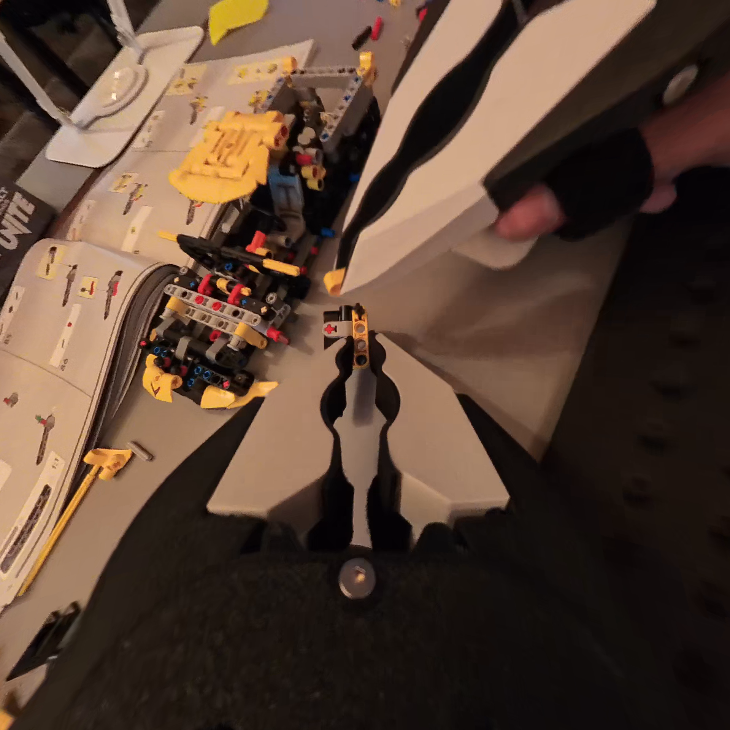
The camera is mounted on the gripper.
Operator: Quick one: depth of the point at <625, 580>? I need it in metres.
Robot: Estimated at 0.102 metres.
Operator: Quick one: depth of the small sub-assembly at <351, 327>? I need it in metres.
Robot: Estimated at 0.148 metres.
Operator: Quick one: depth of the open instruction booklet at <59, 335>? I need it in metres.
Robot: Estimated at 0.255 metres.
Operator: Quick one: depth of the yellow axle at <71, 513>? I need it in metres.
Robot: Estimated at 0.203 metres.
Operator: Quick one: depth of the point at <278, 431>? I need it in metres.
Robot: Estimated at 0.082 metres.
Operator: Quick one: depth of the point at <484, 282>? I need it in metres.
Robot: Estimated at 0.172 metres.
